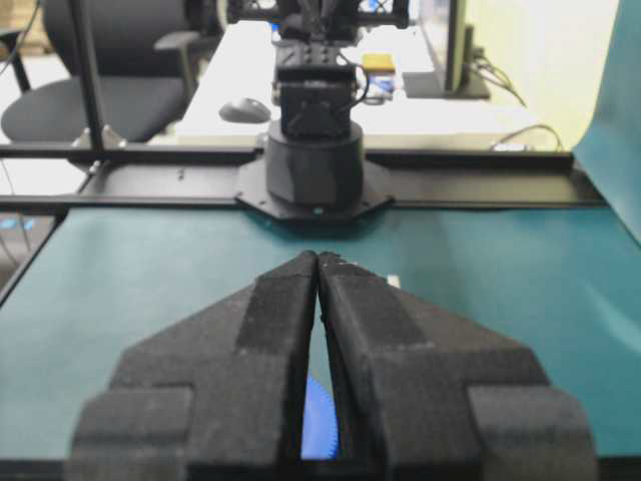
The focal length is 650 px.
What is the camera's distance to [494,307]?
63.8cm

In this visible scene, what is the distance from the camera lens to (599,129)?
0.816 meters

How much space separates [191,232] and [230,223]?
0.047 m

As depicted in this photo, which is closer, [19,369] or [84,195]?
[19,369]

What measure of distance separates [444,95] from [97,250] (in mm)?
762

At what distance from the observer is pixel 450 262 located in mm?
706

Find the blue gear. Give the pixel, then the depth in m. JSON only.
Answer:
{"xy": [317, 421], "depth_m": 0.480}

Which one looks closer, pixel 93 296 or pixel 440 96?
pixel 93 296

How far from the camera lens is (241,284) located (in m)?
0.657

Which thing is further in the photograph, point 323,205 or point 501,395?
point 323,205

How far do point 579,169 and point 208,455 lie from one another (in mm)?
926

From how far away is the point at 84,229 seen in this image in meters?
0.745

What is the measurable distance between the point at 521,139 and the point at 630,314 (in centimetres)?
47.4

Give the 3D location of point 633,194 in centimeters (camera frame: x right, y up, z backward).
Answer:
(36.0, 6.3, -73.9)

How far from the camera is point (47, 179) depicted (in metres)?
0.871

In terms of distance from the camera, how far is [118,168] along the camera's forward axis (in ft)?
2.886

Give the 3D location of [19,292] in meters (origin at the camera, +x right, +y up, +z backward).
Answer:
(-0.290, -0.041, -0.635)

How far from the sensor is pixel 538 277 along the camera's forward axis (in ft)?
2.246
